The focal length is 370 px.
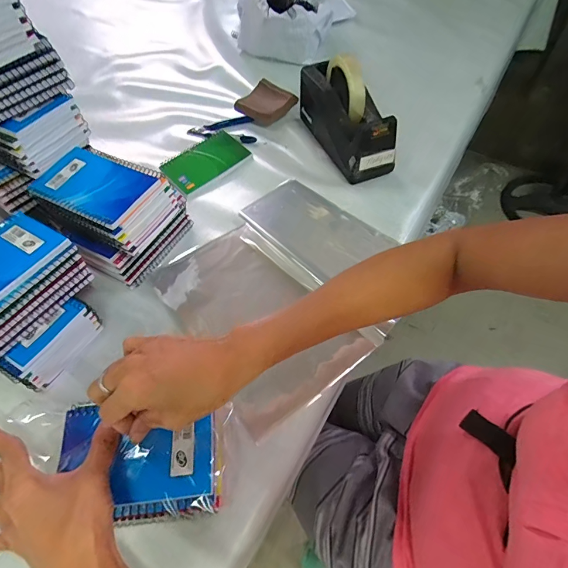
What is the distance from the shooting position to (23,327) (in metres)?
0.367

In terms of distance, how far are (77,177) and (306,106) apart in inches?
15.35

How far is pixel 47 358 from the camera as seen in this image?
38.2 centimetres

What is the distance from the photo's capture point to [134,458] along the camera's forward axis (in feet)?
1.017

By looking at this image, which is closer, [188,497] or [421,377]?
[188,497]

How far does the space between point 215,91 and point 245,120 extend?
12.0 cm

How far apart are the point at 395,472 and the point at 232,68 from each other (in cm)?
81.4

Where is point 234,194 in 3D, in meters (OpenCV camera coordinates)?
(-0.076, -0.139, 0.566)

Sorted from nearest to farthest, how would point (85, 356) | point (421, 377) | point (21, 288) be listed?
point (21, 288)
point (85, 356)
point (421, 377)

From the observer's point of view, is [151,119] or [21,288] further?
[151,119]

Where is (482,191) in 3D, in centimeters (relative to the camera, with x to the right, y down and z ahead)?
(80.9, -37.5, 149.2)

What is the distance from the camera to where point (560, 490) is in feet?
0.760

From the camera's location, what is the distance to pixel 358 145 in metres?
0.525

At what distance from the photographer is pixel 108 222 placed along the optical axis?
0.388 metres

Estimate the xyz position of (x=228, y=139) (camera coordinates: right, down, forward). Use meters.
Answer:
(-0.092, -0.240, 0.609)

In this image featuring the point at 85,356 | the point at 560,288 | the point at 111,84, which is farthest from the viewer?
the point at 111,84

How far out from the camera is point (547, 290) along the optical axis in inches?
10.57

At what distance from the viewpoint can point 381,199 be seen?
1.807 ft

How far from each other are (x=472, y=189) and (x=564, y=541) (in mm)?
1493

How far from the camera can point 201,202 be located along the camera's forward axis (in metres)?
0.568

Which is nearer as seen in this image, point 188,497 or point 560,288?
point 560,288

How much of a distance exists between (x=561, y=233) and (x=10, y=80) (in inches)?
20.98

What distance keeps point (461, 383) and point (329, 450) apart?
0.675 ft
